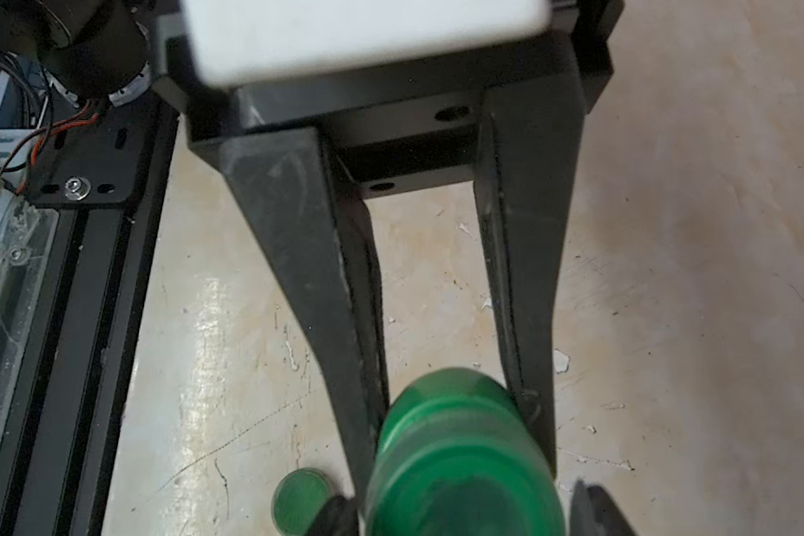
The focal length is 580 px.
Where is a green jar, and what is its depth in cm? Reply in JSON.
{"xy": [461, 493], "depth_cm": 9.4}
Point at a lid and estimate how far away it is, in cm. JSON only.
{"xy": [305, 489], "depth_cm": 32.4}
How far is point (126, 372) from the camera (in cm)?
35.5
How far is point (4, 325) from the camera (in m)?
0.35
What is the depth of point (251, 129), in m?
0.11
